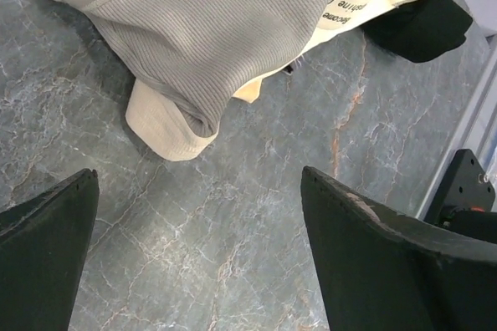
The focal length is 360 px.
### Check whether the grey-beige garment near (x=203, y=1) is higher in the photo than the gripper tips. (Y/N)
Y.

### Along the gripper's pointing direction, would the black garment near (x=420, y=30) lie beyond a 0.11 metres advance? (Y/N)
Y.

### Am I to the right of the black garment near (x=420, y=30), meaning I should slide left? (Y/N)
N.

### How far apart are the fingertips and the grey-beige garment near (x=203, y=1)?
About 9.0 centimetres.

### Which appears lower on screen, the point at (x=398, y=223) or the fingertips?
The point at (x=398, y=223).

